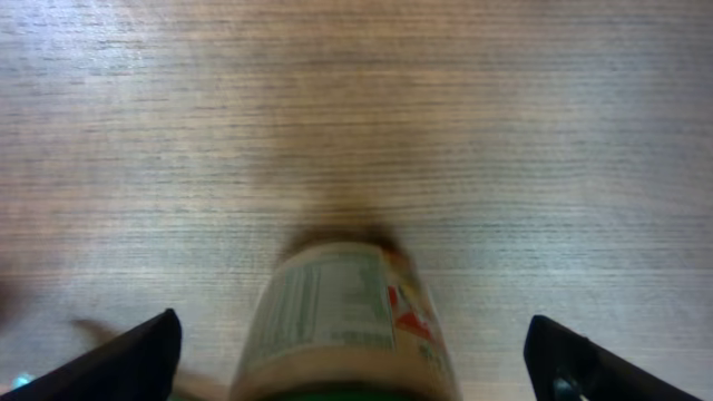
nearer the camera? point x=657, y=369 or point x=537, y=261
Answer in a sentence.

Point x=537, y=261 is nearer.

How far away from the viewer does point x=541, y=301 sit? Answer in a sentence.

It's about 5.9 inches away.

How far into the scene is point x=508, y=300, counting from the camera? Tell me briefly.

5.8 inches or so.

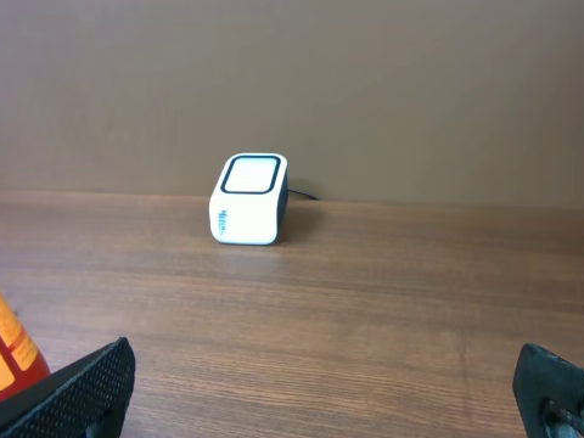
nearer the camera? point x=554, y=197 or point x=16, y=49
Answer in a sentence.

Point x=554, y=197 is nearer.

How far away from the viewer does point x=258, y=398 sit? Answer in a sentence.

It's about 12.1 inches away.

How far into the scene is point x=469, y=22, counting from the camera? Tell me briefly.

19.1 inches or so.

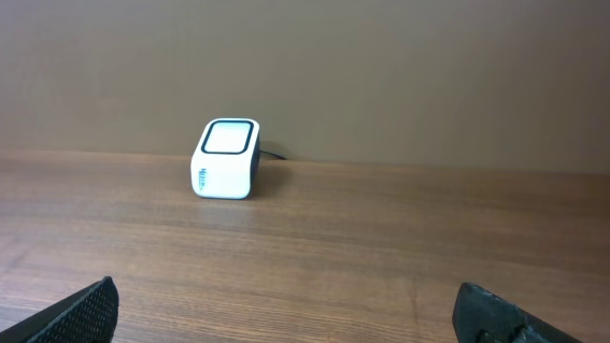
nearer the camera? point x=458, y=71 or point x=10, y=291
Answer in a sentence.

Point x=10, y=291 is nearer.

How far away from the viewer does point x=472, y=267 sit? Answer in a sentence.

It's about 15.3 inches away.

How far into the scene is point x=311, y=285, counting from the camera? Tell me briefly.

14.2 inches or so.

